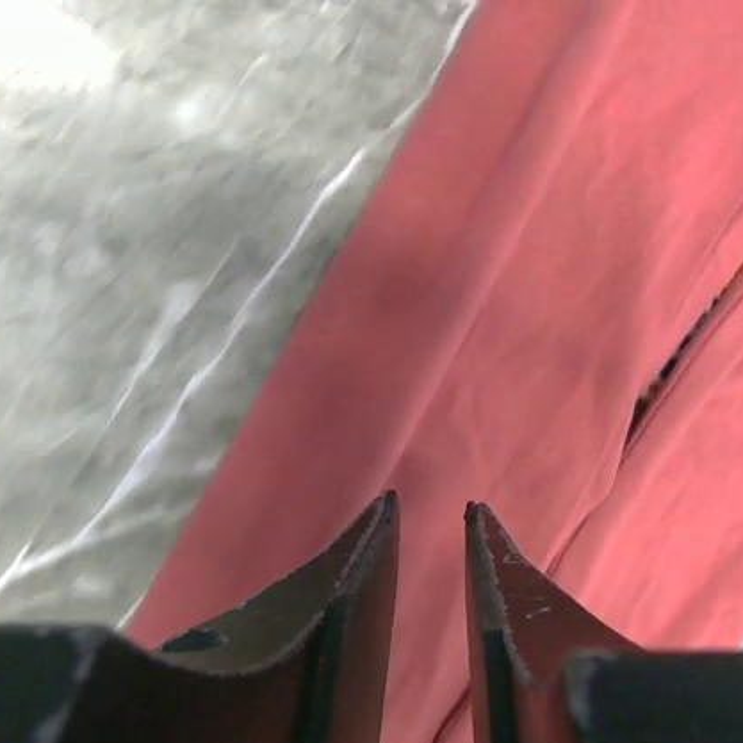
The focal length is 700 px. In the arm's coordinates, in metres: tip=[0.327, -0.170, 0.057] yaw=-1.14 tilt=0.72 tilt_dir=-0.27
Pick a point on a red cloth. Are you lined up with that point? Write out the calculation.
Red cloth: pixel (597, 168)
Going straight down, the gripper lands at: (357, 449)
Error right in the image ~ 0.067 m
Error up in the image ~ 0.070 m
Image right, in the arm's axes = (cos(yaw), sin(yaw)) = (cos(-1.14), sin(-1.14)) = (0.418, -0.909)
Image up, in the arm's axes = (-sin(yaw), cos(yaw)) = (0.909, 0.418)
Move = error right * image right + error up * image up = 0.067 * (0.418, -0.909) + 0.070 * (0.909, 0.418) = (0.092, -0.032) m
Target = tip + move = (0.327, -0.170) + (0.092, -0.032) = (0.419, -0.202) m
Length of the move = sqrt(0.092**2 + (-0.032)**2) = 0.097 m
Lined up (within 0.02 m)? 0.097 >= 0.02, so no
